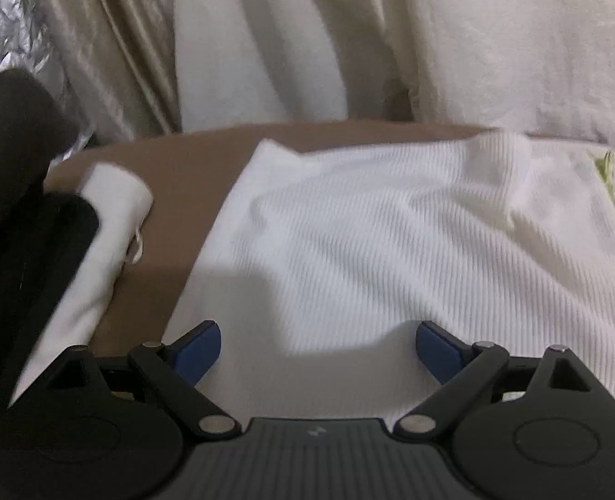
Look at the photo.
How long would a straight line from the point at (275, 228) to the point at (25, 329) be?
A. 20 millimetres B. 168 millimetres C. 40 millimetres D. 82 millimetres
B. 168 millimetres

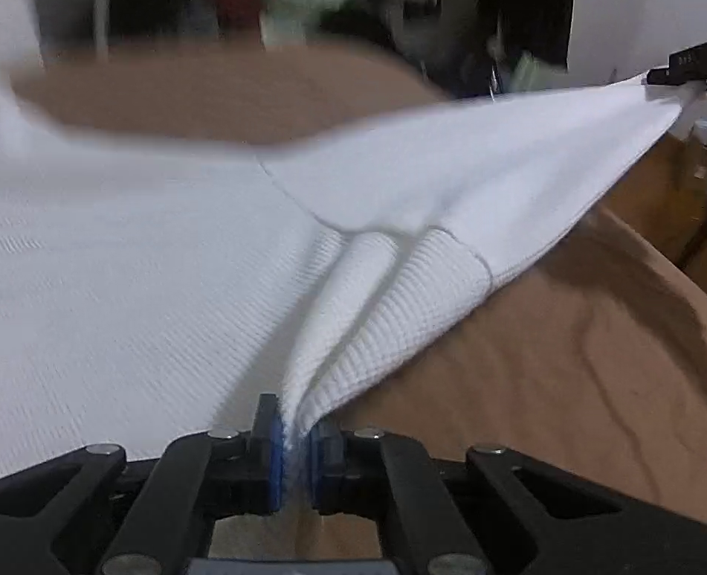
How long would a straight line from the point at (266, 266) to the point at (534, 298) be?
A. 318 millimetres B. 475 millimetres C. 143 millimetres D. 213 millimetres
D. 213 millimetres

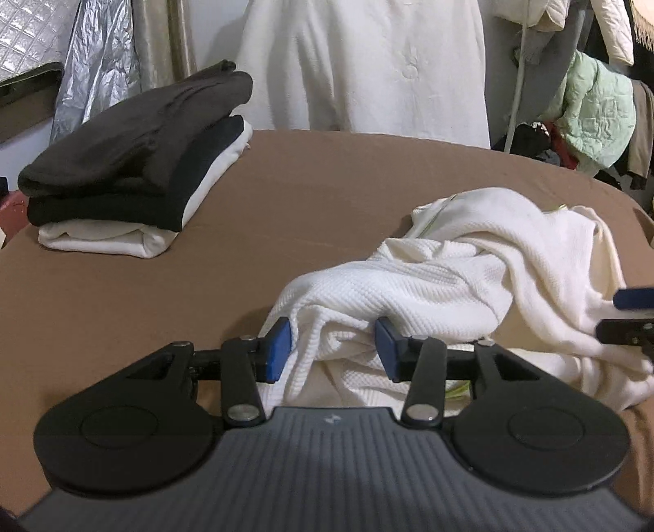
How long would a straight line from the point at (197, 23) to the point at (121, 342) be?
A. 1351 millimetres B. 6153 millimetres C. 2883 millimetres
A. 1351 millimetres

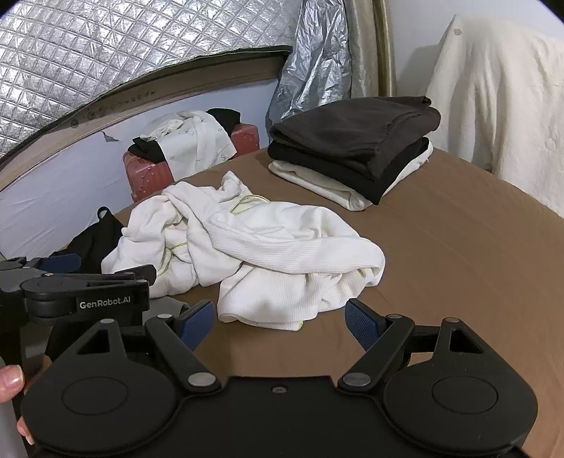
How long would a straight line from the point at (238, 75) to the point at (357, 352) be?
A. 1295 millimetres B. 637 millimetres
A. 1295 millimetres

